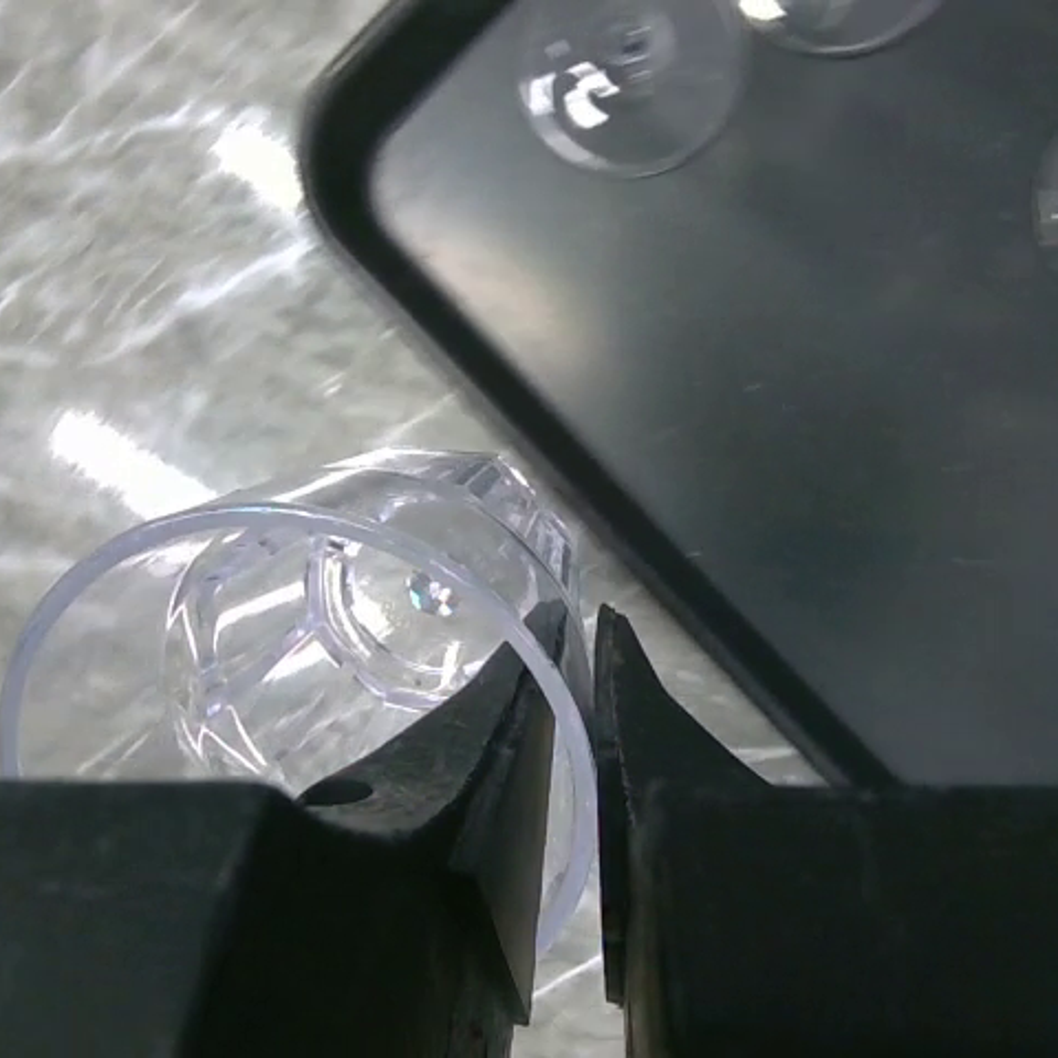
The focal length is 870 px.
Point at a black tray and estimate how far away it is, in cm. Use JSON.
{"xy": [796, 358], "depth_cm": 27.2}
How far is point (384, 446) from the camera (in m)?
0.283
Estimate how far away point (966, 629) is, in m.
0.278
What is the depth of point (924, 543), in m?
0.276
